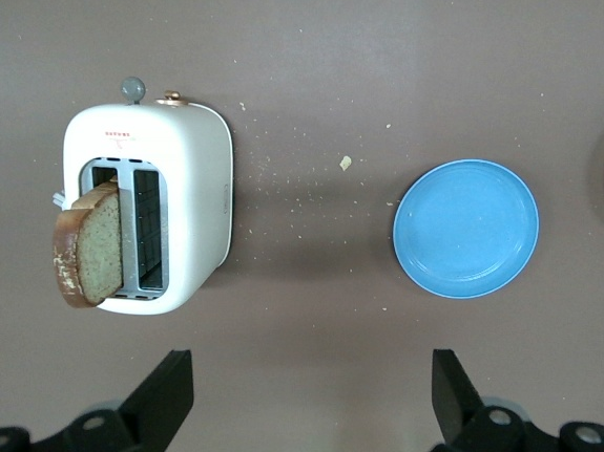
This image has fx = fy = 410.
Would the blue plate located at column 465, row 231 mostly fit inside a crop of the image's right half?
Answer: yes
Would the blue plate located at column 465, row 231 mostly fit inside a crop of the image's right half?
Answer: yes
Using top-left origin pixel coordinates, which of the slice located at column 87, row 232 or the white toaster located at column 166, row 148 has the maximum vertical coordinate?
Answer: the slice
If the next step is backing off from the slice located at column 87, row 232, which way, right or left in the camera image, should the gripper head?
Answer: right
